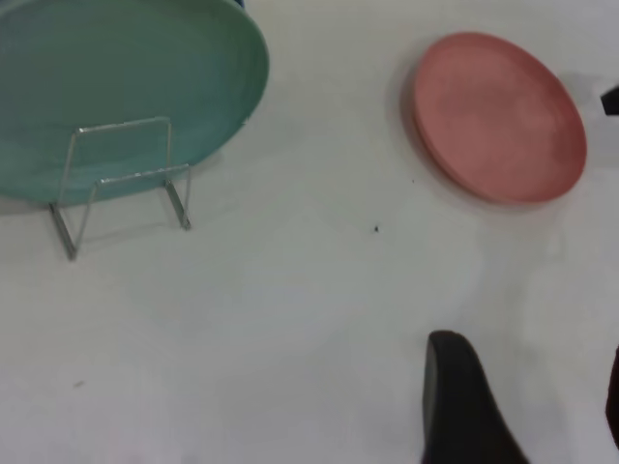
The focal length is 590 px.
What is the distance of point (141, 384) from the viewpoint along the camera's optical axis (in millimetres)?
324

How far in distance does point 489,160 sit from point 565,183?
6.4 centimetres

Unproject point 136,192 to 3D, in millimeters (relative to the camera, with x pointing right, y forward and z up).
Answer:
(-111, 366, 29)

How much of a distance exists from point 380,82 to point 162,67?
221 millimetres

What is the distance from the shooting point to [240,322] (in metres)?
0.354

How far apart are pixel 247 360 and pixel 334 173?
0.485 ft

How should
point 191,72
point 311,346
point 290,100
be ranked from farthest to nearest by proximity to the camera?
1. point 290,100
2. point 311,346
3. point 191,72

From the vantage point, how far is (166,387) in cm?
32.7

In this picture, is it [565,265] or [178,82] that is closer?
[178,82]

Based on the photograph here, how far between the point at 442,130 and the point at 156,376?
0.277m

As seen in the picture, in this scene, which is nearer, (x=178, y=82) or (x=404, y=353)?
(x=178, y=82)

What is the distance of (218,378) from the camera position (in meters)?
0.336

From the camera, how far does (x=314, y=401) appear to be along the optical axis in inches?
13.64

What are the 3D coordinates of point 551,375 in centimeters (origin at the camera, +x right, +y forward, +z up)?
(15.8, 40.3, -9.2)

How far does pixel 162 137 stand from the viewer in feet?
1.095

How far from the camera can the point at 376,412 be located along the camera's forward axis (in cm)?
35.5

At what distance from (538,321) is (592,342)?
4.5cm

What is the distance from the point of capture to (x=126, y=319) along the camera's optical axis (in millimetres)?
336

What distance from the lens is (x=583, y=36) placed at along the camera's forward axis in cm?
56.5

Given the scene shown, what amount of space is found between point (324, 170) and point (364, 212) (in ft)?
0.134

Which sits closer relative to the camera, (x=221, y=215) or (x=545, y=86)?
(x=221, y=215)

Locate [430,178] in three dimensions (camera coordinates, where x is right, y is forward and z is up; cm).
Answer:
(8.5, 44.1, 4.5)

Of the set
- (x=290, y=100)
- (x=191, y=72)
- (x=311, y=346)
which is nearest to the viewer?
(x=191, y=72)
